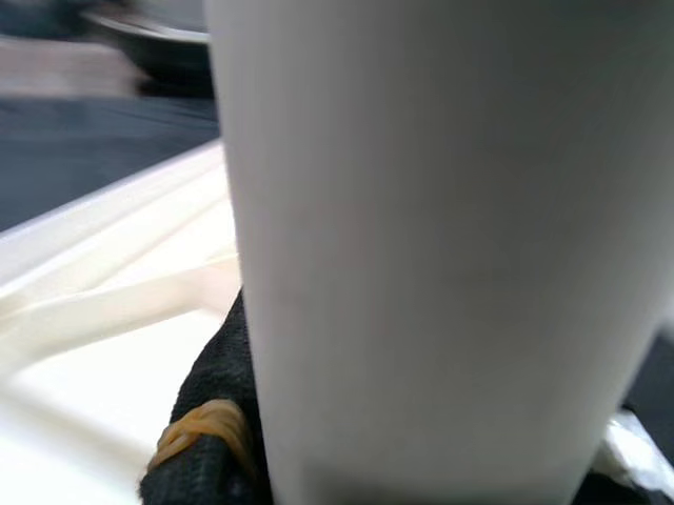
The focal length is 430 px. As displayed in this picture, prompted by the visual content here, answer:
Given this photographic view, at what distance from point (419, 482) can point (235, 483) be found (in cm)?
2.7

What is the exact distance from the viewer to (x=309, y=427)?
6.2 cm

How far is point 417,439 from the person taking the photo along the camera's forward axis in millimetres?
59

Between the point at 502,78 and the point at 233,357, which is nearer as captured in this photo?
the point at 502,78

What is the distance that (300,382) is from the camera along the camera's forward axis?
6.0 cm

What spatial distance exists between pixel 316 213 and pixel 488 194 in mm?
19

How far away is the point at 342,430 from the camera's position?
0.198ft

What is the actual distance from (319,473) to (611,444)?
4.7 cm

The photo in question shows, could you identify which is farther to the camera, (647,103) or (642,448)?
(642,448)

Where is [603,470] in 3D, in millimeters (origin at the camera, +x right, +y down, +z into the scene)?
(42, 35, 67)

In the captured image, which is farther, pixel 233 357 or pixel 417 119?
pixel 233 357

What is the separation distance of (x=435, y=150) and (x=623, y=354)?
4.0 cm

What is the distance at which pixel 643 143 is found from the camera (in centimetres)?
4.3

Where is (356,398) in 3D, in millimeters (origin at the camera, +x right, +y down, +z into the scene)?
(3, 21, 58)

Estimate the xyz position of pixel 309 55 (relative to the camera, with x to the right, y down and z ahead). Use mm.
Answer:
(-3, -19, 43)

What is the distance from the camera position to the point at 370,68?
41 mm

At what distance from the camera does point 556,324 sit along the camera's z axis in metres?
0.051

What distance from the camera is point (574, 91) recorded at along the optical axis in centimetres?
4.0

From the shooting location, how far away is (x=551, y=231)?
0.149 feet

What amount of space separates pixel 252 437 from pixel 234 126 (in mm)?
47

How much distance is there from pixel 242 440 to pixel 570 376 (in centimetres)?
4.8
